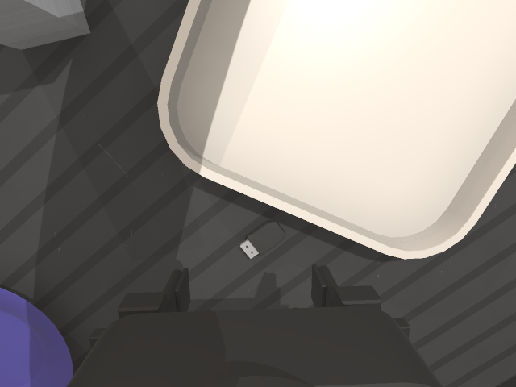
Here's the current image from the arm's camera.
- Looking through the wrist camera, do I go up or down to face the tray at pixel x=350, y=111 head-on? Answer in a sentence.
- Camera frame says up.
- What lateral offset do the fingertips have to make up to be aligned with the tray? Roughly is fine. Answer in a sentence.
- That's 7 centimetres right.
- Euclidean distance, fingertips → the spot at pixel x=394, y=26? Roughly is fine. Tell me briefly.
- Around 19 centimetres, I'd say.
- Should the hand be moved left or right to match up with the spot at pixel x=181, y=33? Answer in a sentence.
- That's left.
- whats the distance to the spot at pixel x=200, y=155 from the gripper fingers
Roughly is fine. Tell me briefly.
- 10 centimetres away.
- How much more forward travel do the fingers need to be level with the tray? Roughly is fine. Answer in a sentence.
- That'd be 8 centimetres.
